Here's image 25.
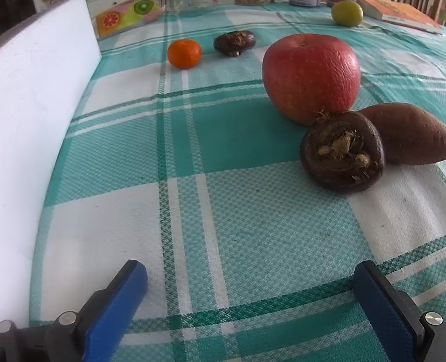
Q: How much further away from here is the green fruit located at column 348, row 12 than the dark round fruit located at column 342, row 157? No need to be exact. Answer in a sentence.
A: The offset in depth of the green fruit located at column 348, row 12 relative to the dark round fruit located at column 342, row 157 is 182 mm.
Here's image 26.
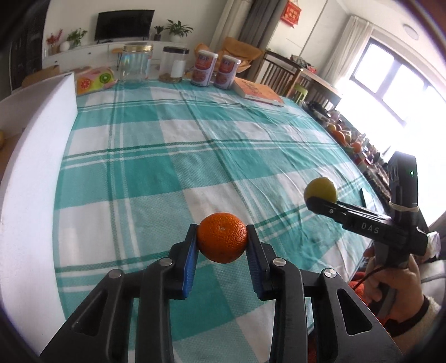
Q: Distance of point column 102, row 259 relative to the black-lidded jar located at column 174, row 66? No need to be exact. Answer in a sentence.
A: The distance separating the black-lidded jar located at column 174, row 66 and point column 102, row 259 is roughly 517 mm.
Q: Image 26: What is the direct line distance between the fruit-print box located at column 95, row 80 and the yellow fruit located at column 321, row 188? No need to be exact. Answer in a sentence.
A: The distance of the fruit-print box located at column 95, row 80 from the yellow fruit located at column 321, row 188 is about 556 mm.
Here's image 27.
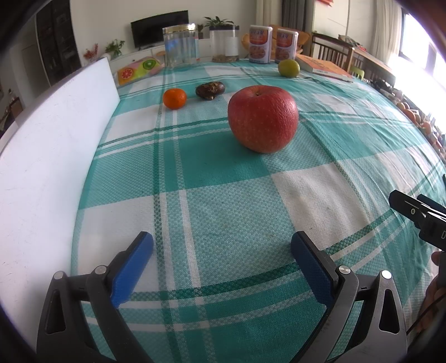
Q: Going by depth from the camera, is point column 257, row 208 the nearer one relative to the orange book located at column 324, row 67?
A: yes
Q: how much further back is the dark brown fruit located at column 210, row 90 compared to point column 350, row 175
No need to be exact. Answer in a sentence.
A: The camera's distance to the dark brown fruit located at column 210, row 90 is greater than its distance to point column 350, row 175 by 74 mm.
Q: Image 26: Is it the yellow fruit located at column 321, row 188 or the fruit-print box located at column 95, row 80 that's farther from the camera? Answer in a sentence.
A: Out of the yellow fruit located at column 321, row 188 and the fruit-print box located at column 95, row 80, the one further from the camera is the fruit-print box.
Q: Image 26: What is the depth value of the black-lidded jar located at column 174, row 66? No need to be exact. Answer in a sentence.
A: The black-lidded jar located at column 174, row 66 has a depth from the camera of 415 mm.
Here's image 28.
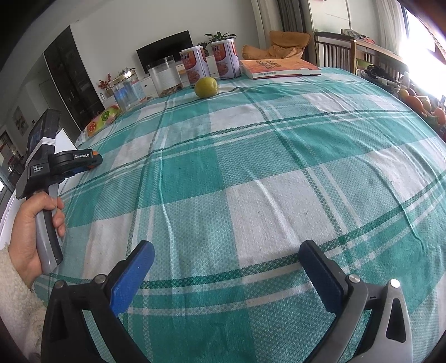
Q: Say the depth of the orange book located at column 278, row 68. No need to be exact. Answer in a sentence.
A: The orange book located at column 278, row 68 is at a depth of 341 mm.
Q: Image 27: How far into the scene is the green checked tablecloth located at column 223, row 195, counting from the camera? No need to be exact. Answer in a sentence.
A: From the lens, the green checked tablecloth located at column 223, row 195 is about 134 mm away.
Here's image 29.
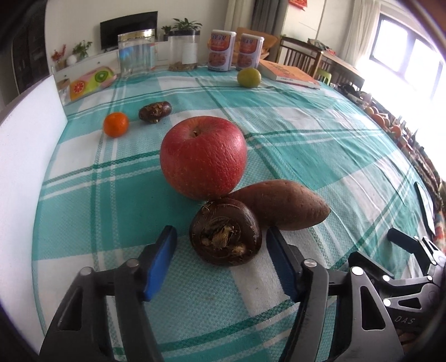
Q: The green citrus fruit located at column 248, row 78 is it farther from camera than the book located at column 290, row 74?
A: no
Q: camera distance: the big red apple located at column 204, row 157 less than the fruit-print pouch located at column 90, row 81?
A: yes
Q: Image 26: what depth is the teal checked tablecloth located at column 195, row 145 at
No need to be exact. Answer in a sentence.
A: The range from the camera to the teal checked tablecloth located at column 195, row 145 is 296 mm.
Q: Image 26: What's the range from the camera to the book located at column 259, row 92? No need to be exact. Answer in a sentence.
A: The distance between the lens and the book located at column 259, row 92 is 565 mm.
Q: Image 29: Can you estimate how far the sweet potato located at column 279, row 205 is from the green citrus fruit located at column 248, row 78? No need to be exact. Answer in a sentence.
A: Between the green citrus fruit located at column 248, row 78 and the sweet potato located at column 279, row 205, the distance is 297 mm.
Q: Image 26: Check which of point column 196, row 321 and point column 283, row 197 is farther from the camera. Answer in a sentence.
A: As for point column 196, row 321 and point column 283, row 197, the farther away is point column 283, row 197.
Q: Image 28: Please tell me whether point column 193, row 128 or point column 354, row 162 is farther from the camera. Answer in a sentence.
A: Measured from the camera, the farther of point column 193, row 128 and point column 354, row 162 is point column 193, row 128.
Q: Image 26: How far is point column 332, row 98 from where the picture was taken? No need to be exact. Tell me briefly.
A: The depth of point column 332, row 98 is 2332 mm.
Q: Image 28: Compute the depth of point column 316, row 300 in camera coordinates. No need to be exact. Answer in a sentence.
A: The z-distance from the camera to point column 316, row 300 is 83 mm.
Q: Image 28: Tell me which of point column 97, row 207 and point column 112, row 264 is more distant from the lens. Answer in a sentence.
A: Between point column 112, row 264 and point column 97, row 207, the one that lies farther from the camera is point column 97, row 207.
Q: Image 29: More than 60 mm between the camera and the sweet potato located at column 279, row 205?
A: yes
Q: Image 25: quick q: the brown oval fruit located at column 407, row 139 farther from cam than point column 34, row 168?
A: no
